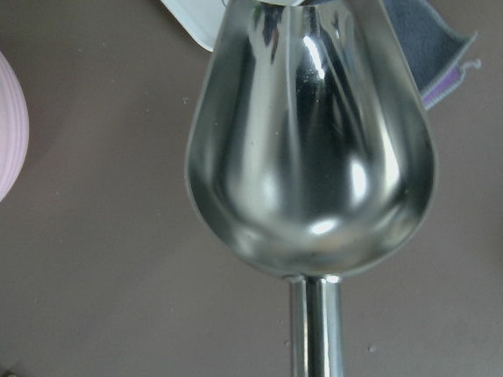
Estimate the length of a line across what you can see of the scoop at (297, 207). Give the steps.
Physical size ≈ 8.7 cm
Edges: (196, 207), (427, 207)
Size in pixels = 427 − 196 = 231 px
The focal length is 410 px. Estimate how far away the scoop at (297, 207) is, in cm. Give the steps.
Depth = focal length × physical size ÷ size in pixels = 410 × 8.7 ÷ 231 = 15.4 cm
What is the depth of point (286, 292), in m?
0.37
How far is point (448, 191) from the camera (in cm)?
35.1
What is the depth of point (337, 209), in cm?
13.7
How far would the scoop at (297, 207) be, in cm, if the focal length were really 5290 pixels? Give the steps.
Depth = focal length × physical size ÷ size in pixels = 5290 × 8.7 ÷ 231 = 199.2 cm
